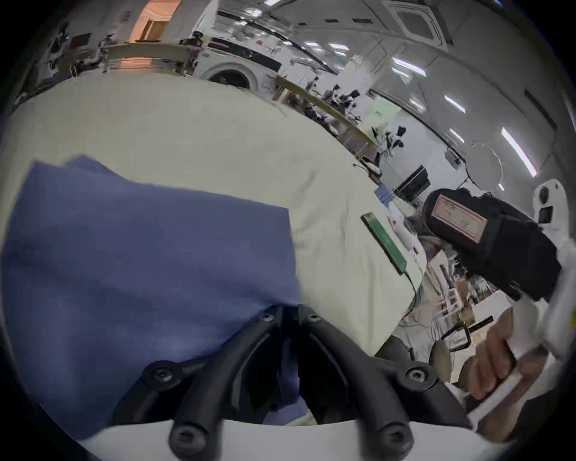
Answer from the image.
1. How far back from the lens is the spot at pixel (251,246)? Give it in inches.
It's about 5.3 inches away.
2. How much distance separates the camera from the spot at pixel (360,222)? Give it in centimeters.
Close to 34.1 centimeters.
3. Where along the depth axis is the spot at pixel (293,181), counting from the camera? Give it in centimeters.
Looks like 28.2 centimeters.
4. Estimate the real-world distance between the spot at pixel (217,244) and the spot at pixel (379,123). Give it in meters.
approx 5.372 meters
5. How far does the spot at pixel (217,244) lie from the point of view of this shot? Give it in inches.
Depth: 4.7 inches.
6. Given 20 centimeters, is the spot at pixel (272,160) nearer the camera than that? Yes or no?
no
